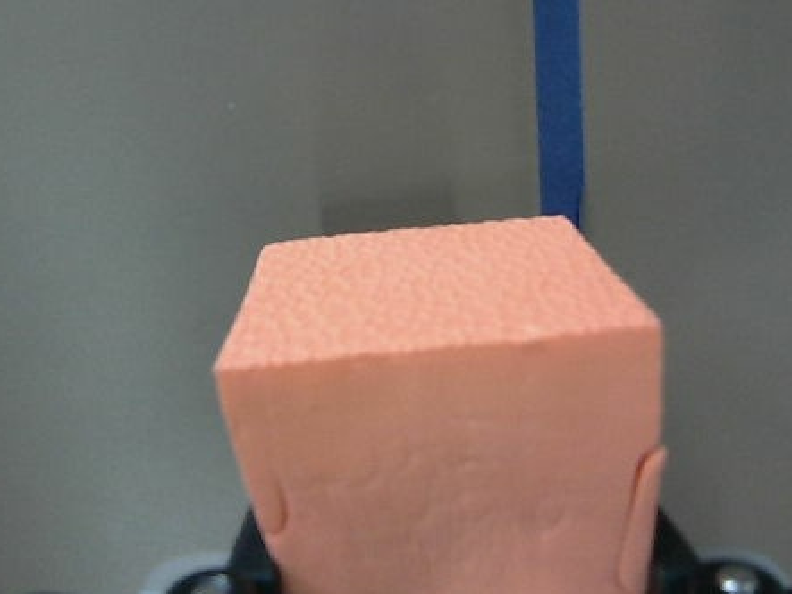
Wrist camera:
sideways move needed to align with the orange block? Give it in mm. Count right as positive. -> -4
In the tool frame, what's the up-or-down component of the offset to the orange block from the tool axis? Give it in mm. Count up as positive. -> 36
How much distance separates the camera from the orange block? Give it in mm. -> 115
